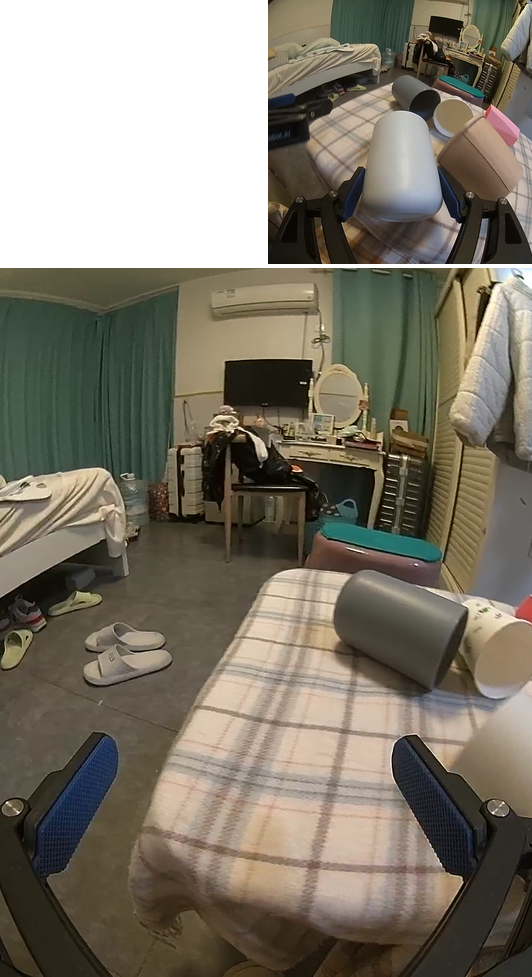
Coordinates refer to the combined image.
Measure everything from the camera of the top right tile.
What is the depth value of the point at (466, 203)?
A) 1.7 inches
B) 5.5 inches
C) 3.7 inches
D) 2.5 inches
D
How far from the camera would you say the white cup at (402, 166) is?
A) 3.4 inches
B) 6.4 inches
A
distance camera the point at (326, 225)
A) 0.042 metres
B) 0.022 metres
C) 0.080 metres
A
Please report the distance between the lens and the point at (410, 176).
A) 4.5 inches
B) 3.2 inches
B
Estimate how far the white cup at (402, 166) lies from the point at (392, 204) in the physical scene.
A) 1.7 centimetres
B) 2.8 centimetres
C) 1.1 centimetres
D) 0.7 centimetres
B
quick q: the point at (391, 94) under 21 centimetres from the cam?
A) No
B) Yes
A
